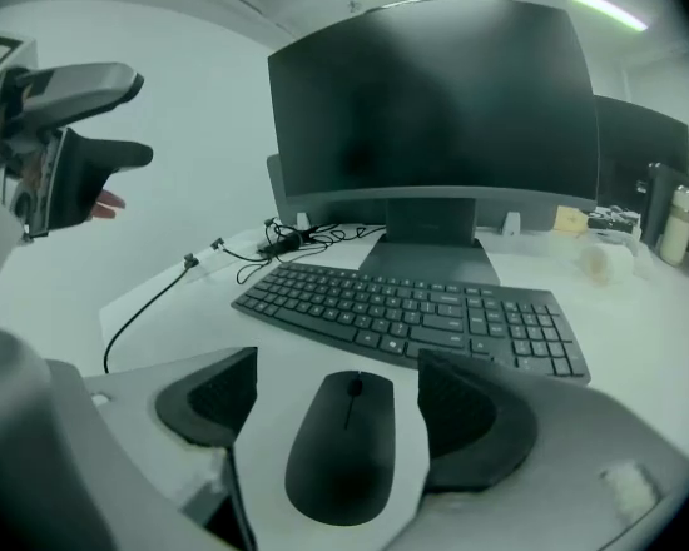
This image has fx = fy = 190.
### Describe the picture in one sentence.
A gripper's two jaws are on either side of a black computer mouse on a white desk, with a keyboard, a large monitor and some cables behind it.

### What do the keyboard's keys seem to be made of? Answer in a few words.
Dark plastic

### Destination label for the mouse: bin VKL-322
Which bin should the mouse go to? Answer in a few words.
Bin VKL-322

### How far back from the lens is the keyboard at (420, 311)? Reply in plain English.
7.8 inches or so.

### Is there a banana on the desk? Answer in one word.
No

